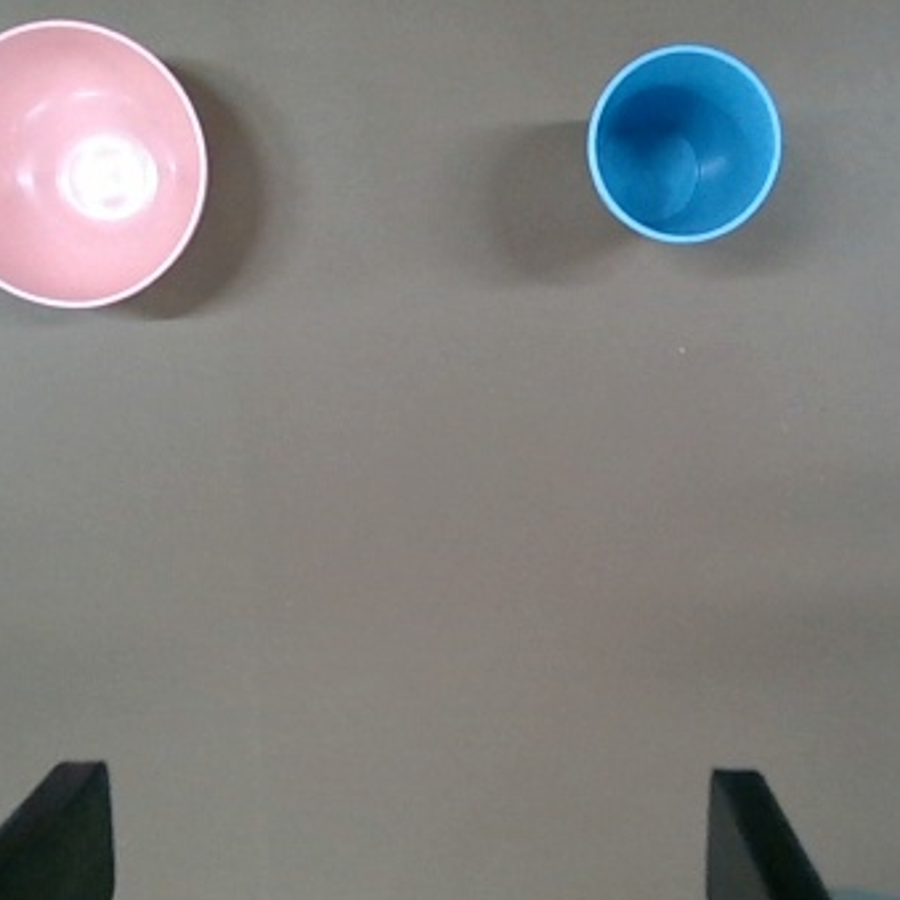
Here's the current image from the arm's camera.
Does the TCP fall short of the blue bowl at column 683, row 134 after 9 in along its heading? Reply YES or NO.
YES
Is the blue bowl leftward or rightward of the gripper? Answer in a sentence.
Relative to the end effector, the blue bowl falls on the right.
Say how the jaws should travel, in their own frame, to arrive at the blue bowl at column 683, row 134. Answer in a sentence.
In the gripper's own frame, the offset from the fingertips to the blue bowl at column 683, row 134 is 4.5 in right, 6.4 in up and 15.2 in forward.
